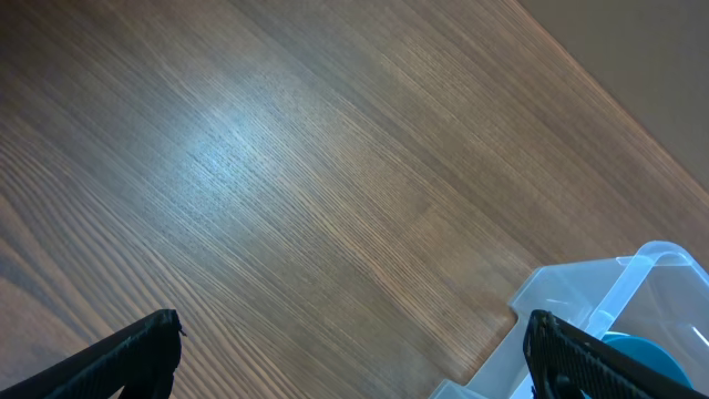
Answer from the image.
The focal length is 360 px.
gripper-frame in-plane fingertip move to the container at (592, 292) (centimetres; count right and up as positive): 19.3, -12.2
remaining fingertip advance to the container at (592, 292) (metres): 0.158
